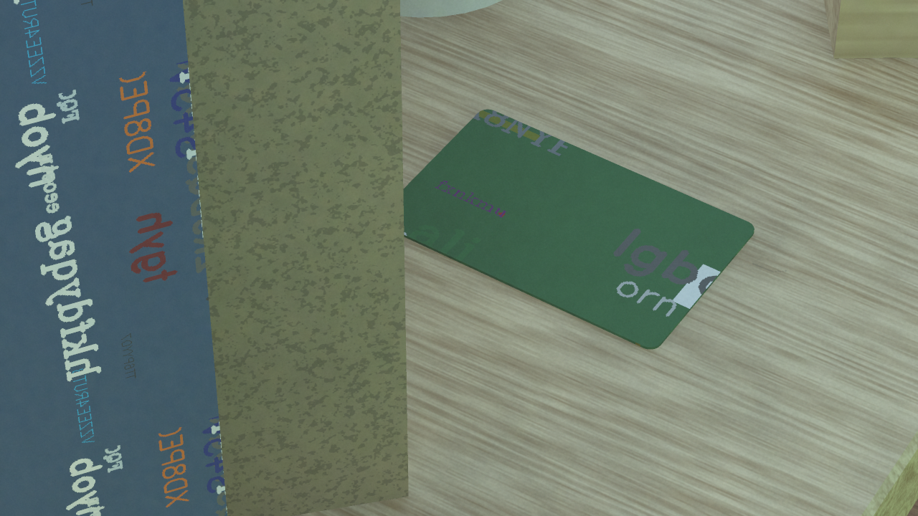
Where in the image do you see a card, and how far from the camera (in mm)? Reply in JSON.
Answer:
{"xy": [571, 228], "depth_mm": 747}

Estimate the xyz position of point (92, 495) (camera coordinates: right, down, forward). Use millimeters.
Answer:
(-68, 44, 527)

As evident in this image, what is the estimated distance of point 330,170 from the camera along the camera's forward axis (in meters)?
0.60

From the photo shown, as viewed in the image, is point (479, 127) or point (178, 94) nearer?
point (178, 94)

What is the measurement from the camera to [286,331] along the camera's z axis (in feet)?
2.08

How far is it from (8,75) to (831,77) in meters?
0.38

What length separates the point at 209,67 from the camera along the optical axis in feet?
1.89

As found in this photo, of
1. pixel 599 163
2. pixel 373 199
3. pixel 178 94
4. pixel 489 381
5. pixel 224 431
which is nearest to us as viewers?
pixel 178 94

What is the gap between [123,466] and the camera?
20.66 inches

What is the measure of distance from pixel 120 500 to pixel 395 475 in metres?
0.15

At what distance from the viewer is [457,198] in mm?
755

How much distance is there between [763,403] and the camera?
0.70 metres

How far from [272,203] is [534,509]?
11.8 cm

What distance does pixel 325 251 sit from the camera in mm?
619

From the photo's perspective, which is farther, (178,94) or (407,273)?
(407,273)

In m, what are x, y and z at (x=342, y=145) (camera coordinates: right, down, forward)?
(-0.025, -0.024, 0.598)

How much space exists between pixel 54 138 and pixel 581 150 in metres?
0.32

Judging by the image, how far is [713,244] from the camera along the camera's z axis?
0.74 meters
